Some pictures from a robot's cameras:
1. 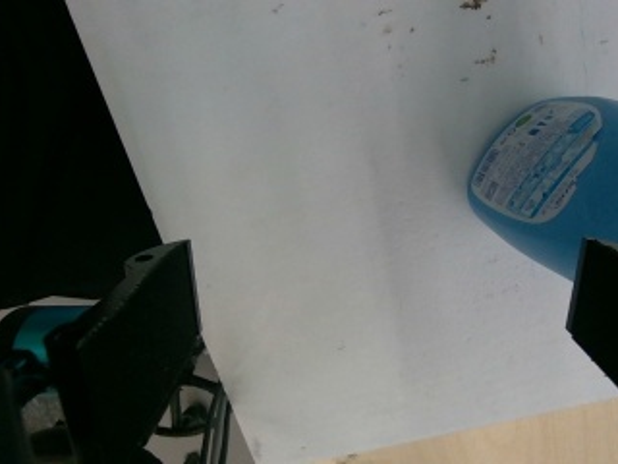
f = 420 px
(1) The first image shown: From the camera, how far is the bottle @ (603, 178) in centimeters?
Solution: 14.9
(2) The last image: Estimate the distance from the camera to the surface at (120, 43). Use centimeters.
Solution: 26.6
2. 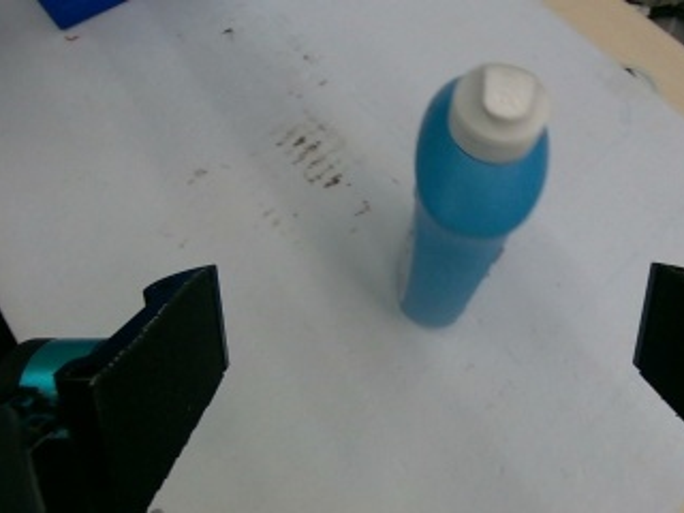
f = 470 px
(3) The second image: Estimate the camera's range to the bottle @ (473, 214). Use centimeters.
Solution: 16.8
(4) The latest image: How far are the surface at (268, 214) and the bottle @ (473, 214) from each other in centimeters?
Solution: 20.9
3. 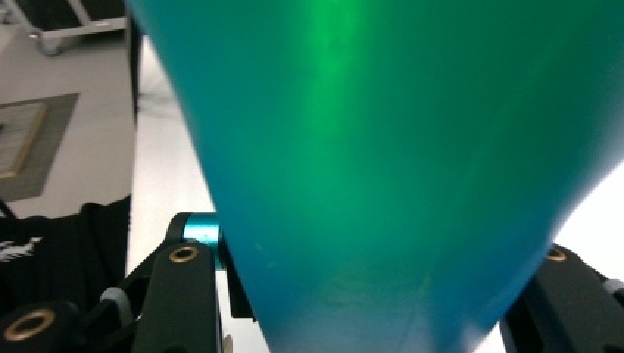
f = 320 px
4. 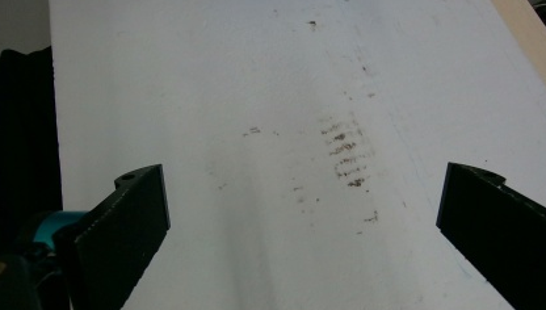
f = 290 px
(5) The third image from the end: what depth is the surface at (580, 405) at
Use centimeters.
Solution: 28.6
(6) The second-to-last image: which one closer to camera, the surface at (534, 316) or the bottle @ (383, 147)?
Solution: bottle @ (383, 147)
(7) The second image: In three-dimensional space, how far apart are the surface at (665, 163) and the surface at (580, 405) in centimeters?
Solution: 20.6
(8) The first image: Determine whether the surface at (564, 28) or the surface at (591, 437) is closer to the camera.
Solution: surface at (564, 28)
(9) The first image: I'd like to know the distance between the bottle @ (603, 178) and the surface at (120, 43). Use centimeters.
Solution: 27.2
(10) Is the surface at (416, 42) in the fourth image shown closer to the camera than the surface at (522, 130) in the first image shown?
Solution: No
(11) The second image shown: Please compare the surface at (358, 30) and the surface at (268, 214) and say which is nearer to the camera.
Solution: surface at (268, 214)
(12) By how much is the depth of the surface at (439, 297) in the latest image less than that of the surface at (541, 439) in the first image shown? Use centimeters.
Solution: 9.9
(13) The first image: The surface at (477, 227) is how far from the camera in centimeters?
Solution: 28.4
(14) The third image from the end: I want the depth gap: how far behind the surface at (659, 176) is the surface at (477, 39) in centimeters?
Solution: 5.9
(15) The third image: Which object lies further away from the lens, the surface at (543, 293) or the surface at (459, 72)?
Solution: surface at (543, 293)
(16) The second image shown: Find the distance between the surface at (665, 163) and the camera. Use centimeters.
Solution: 34.4
